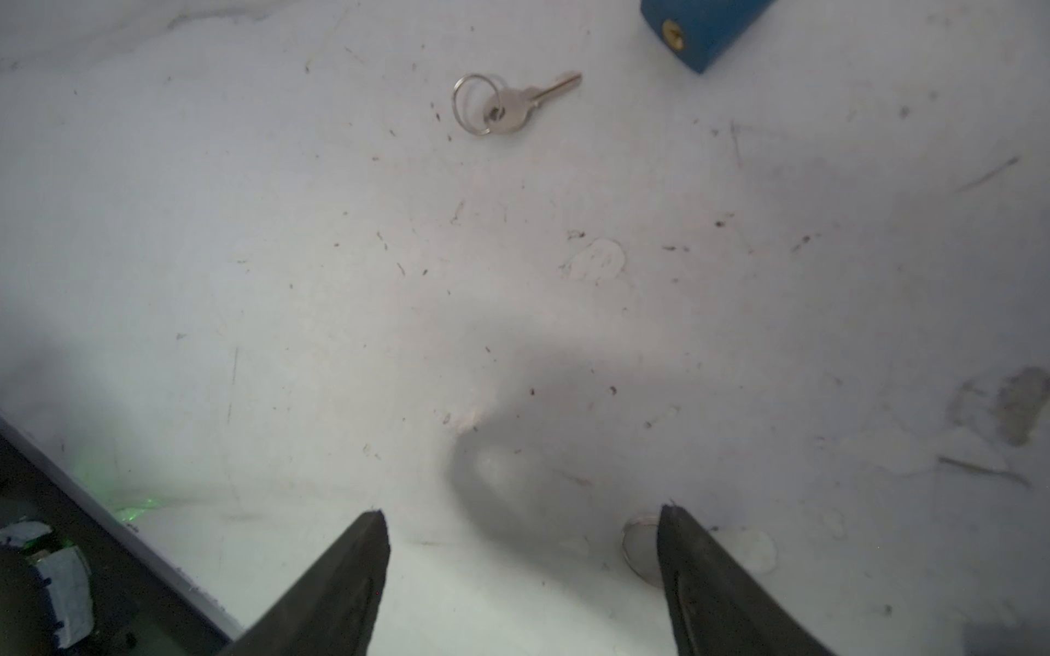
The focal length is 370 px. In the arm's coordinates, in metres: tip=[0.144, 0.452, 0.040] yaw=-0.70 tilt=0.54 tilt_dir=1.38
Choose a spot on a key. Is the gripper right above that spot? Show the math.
Key: at (505, 121)
Spot straight below the gripper: (533, 490)
Offset right in the picture ≈ -0.009 m
Offset up in the picture ≈ 0.106 m
Picture right, in the arm's axes = (cos(yaw), sin(yaw)) = (cos(-0.70), sin(-0.70)) = (0.765, -0.644)
Picture up, in the arm's axes = (-sin(yaw), cos(yaw)) = (0.644, 0.765)
Move = offset right × picture right + offset up × picture up = -0.009 × (0.765, -0.644) + 0.106 × (0.644, 0.765) = (0.061, 0.087) m
Goal = tip + move = (0.144, 0.452) + (0.061, 0.087) = (0.205, 0.539) m
Length of the move = √(0.061² + 0.087²) = 0.106 m
Lined up (within 0.02 m)? 0.106 ≥ 0.02, so no
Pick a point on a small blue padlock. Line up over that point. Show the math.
Small blue padlock: at (698, 28)
Spot straight below the gripper: (533, 490)
Offset right in the picture ≈ 0.044 m
Offset up in the picture ≈ 0.118 m
Picture right, in the arm's axes = (cos(yaw), sin(yaw)) = (cos(-0.70), sin(-0.70)) = (0.765, -0.644)
Picture up, in the arm's axes = (-sin(yaw), cos(yaw)) = (0.644, 0.765)
Move = offset right × picture right + offset up × picture up = 0.044 × (0.765, -0.644) + 0.118 × (0.644, 0.765) = (0.110, 0.062) m
Goal = tip + move = (0.144, 0.452) + (0.110, 0.062) = (0.254, 0.514) m
Length of the move = √(0.110² + 0.062²) = 0.126 m
Lined up to begin with (within 0.02 m)? 0.126 ≥ 0.02, so no
